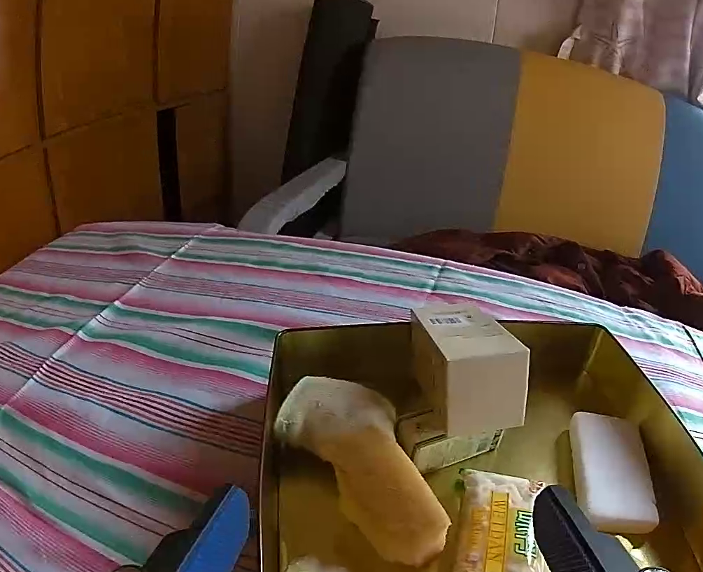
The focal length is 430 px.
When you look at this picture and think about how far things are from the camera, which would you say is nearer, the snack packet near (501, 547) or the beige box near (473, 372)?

The snack packet.

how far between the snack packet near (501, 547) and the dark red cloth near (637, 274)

77.7 cm.

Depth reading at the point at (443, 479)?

25.3 cm.

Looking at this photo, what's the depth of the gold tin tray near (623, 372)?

29.3 cm.

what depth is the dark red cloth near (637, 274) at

74.3 cm.

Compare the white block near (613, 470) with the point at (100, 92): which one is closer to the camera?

The white block near (613, 470).

